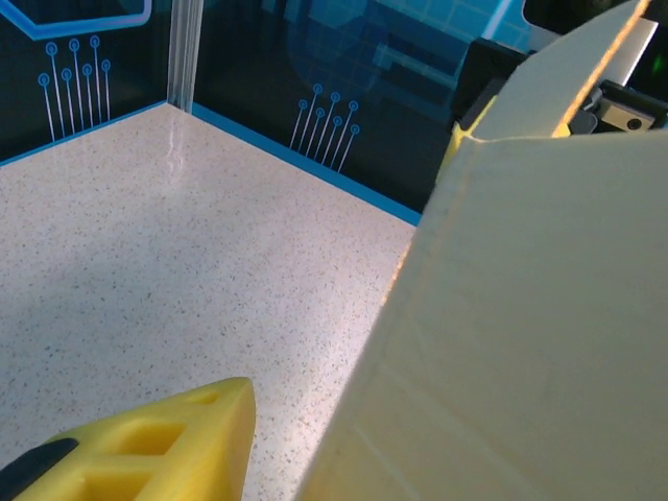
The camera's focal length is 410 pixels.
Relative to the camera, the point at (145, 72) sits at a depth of 0.736 metres.
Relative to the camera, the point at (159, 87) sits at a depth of 0.785 metres.
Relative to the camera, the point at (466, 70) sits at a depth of 0.224 metres.
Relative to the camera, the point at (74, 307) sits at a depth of 0.424 metres.
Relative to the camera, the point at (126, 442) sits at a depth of 0.066 metres.
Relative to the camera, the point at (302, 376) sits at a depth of 0.451 metres.
